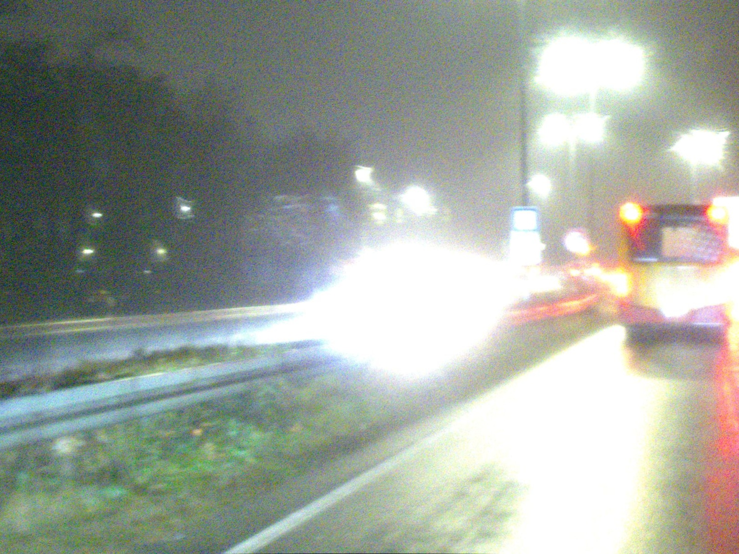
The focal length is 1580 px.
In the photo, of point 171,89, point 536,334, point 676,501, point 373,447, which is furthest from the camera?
point 536,334

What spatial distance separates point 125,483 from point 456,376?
37.6ft

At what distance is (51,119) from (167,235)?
90cm

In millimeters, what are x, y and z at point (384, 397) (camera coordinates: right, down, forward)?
(165, 1340, 17760)

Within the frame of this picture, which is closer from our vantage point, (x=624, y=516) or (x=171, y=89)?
(x=171, y=89)

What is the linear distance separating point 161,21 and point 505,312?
21947 mm

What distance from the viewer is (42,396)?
9678 mm

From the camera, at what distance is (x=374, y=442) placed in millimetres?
13895

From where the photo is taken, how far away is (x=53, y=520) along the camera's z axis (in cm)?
896

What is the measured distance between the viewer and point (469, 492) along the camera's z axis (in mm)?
10764

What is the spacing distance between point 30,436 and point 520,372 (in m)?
14.9

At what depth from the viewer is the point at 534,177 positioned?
37.4 meters

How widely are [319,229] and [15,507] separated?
5365 cm

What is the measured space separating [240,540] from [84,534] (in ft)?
2.88

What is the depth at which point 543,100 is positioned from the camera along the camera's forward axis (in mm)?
37393

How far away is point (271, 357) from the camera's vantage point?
45.9ft

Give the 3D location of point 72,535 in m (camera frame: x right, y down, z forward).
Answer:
(-1.66, 1.44, 8.85)

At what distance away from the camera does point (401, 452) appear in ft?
42.2

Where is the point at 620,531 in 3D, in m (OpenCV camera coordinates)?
(1.49, 1.50, 9.42)

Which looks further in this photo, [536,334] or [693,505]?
[536,334]

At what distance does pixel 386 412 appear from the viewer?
1620 cm

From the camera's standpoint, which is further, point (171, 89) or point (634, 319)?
point (634, 319)

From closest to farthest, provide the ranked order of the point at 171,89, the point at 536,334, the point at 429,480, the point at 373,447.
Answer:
1. the point at 171,89
2. the point at 429,480
3. the point at 373,447
4. the point at 536,334
